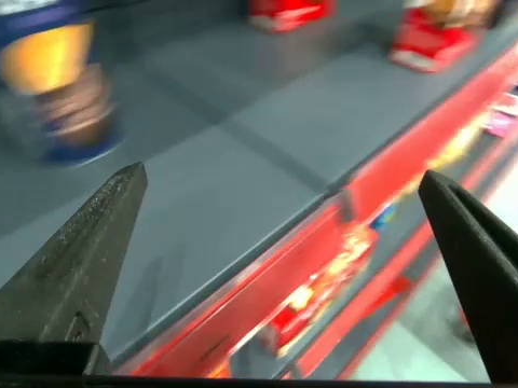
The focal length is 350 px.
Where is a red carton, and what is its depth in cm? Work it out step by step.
Pixel: (428, 47)
Edges: (422, 71), (440, 28)
Apparent span = sqrt((440 - 422)**2 + (71 - 28)**2) = 47 px
Physical span ~ 5.1 cm
Distance = focal length * physical span / apparent span = 350 * 5.1 / 47 = 38.0 cm
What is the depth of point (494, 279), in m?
0.086
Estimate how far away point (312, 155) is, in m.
0.290
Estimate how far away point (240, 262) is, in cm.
22.8
